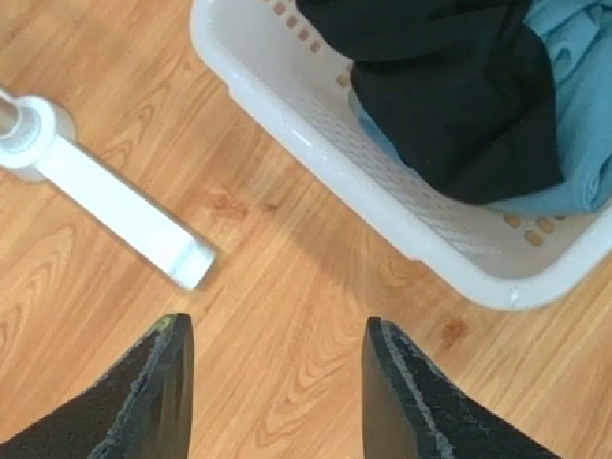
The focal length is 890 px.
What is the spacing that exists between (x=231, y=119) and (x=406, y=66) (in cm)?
18.8

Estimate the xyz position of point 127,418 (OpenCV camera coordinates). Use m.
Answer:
(-0.020, 0.021, 0.097)

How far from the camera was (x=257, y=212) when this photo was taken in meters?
0.572

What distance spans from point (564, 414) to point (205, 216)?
0.838 feet

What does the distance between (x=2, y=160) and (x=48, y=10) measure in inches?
5.36

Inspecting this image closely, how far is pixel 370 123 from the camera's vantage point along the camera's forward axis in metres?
0.486

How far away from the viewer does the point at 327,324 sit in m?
0.536

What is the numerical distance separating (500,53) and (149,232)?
265 mm

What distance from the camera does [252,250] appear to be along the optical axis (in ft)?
1.860

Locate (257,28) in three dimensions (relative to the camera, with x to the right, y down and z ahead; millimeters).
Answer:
(-28, -117, 515)

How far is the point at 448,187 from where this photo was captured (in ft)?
1.416

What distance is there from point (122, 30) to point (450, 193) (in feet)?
1.067

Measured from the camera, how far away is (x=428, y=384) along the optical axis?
112mm

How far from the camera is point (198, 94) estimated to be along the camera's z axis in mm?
612

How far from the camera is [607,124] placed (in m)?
0.408

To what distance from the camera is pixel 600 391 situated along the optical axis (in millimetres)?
473

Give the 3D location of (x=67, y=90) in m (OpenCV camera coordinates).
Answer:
(-0.178, -0.103, 0.656)

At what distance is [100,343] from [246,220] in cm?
13.0
